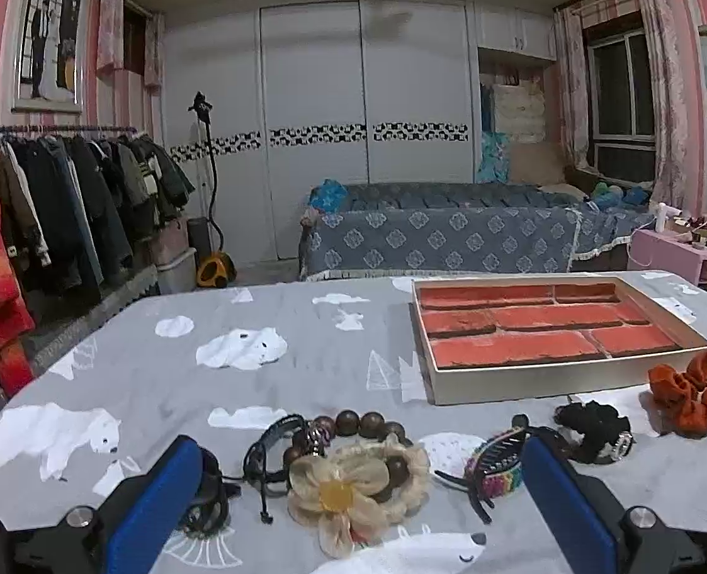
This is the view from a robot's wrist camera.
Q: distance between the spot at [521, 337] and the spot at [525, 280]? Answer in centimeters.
Around 13.5 centimetres, point to point.
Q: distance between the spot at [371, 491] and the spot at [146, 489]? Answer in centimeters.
Around 15.3 centimetres, point to point.
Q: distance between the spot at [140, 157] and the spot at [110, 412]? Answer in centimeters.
Around 218.6 centimetres, point to point.
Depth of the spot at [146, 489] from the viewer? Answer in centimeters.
The camera is 7.2 centimetres from the spot at [146, 489].
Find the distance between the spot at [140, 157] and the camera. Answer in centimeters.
199.5 centimetres, roughly.
